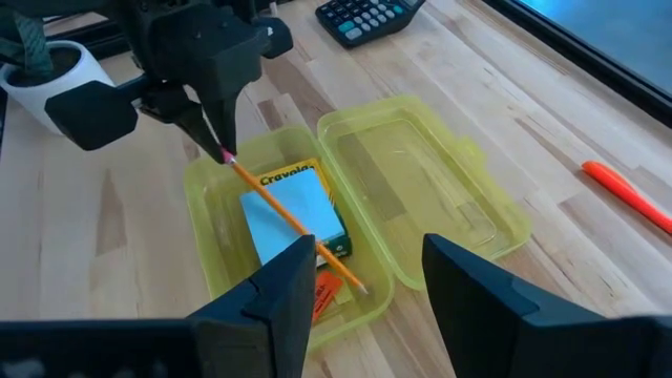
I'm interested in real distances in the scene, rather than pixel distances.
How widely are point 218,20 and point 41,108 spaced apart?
0.34m

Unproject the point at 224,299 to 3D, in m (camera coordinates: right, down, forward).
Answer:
(-0.022, 0.021, 0.065)

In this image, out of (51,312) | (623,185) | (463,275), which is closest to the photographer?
(463,275)

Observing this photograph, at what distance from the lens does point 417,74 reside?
1.536 ft

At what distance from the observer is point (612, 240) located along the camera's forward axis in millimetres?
317

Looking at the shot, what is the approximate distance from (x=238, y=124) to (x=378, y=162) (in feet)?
0.61

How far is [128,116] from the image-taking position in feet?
0.75

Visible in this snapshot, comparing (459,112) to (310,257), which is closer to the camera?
(310,257)

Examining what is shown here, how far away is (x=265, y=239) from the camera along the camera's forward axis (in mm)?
299

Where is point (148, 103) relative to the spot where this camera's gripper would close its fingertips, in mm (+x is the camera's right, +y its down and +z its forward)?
(-139, -76, 117)

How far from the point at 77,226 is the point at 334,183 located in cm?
28.2

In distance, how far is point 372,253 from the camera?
30.1 centimetres

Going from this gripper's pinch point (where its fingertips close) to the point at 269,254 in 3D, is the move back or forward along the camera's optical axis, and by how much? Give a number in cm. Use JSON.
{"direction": "forward", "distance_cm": 18.3}

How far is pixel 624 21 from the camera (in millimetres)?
503

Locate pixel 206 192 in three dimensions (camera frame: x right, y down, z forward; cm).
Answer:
(-14.8, 0.2, 37.5)

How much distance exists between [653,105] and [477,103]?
0.656 feet

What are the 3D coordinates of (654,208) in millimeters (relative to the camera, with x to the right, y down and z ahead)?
(303, 17, 327)

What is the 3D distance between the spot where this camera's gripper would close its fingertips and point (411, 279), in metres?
0.18

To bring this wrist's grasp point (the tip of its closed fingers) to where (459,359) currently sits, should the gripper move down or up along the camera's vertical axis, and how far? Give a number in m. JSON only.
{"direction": "down", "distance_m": 0.022}

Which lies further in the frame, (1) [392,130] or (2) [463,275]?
(1) [392,130]

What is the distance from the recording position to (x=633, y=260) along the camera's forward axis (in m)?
0.30

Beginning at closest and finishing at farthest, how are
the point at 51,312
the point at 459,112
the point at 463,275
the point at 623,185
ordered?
the point at 463,275 → the point at 51,312 → the point at 623,185 → the point at 459,112

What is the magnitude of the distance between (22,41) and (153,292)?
314 millimetres

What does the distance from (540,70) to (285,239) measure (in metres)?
0.41

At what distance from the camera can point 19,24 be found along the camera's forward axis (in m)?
0.36

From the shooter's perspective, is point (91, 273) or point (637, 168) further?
point (637, 168)

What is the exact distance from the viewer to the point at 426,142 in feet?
1.31
